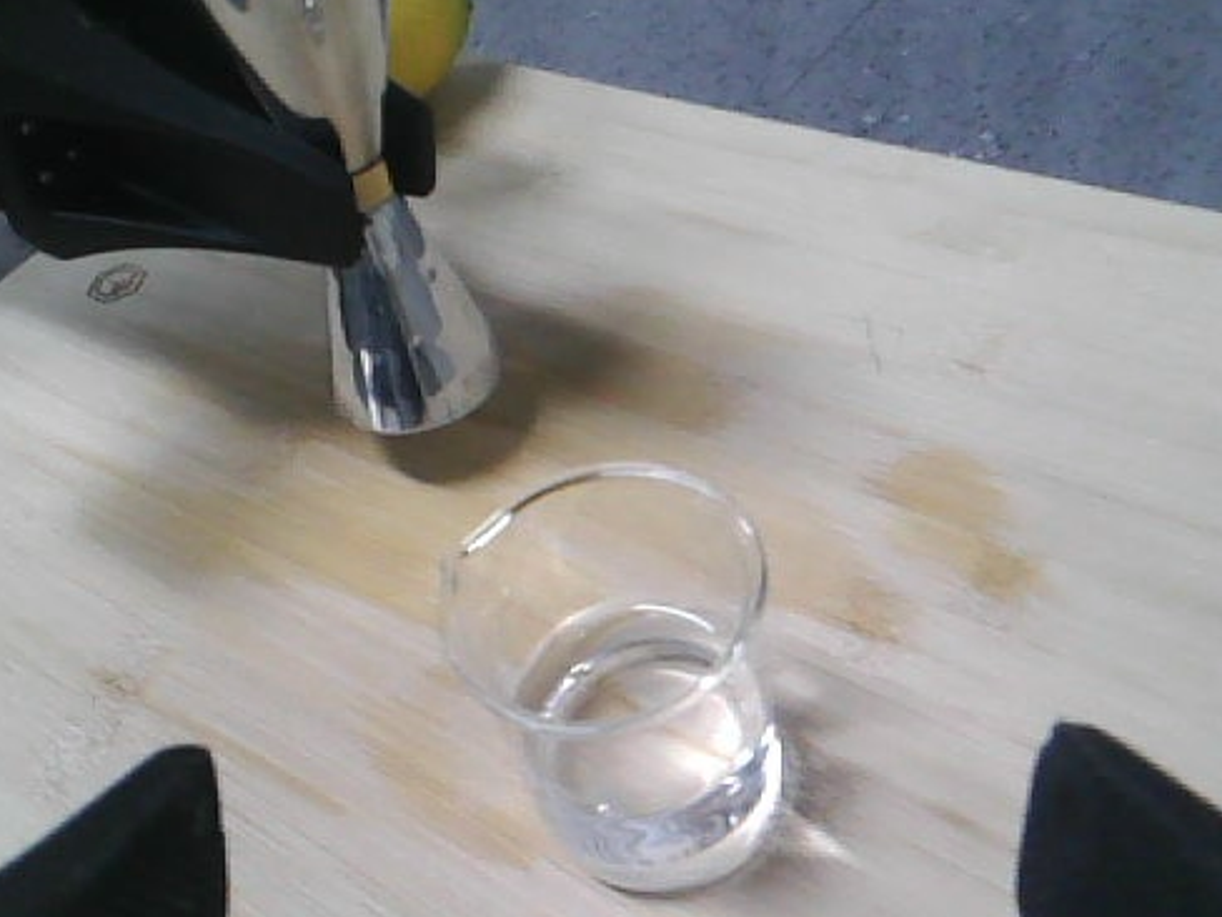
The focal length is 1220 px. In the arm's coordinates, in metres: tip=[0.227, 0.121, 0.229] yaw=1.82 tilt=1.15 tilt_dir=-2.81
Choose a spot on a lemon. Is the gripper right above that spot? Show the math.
Lemon: at (429, 16)
Where the gripper would land: below the image
Gap right in the image: about -0.065 m
Gap up in the image: about 0.300 m
Image right, in the arm's axes = (cos(yaw), sin(yaw)) = (cos(1.82), sin(1.82)) = (-0.247, 0.969)
Image up, in the arm's axes = (-sin(yaw), cos(yaw)) = (-0.969, -0.247)
Move = gap right * image right + gap up * image up = -0.065 * (-0.247, 0.969) + 0.300 * (-0.969, -0.247) = (-0.275, -0.137) m
New position = tip + move = (0.227, 0.121) + (-0.275, -0.137) = (-0.048, -0.016) m
Length of the move = sqrt((-0.275)^2 + (-0.137)^2) = 0.307 m
Lined up (within 0.02 m)? 0.307 >= 0.02, so no
